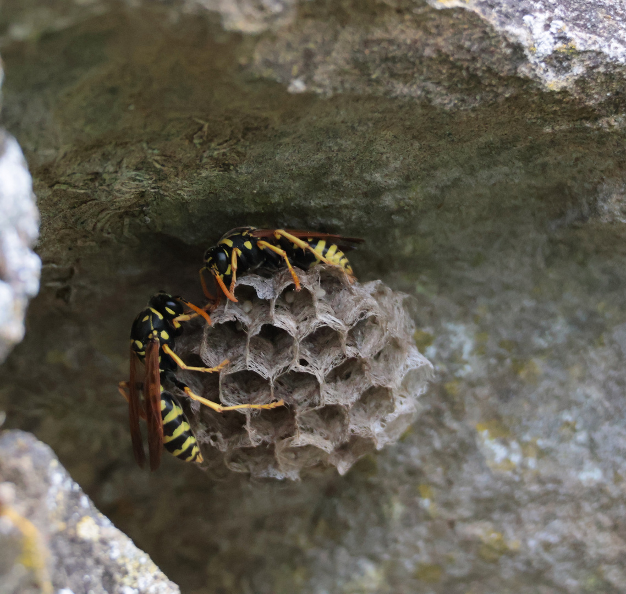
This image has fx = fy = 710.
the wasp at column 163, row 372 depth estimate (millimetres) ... 63
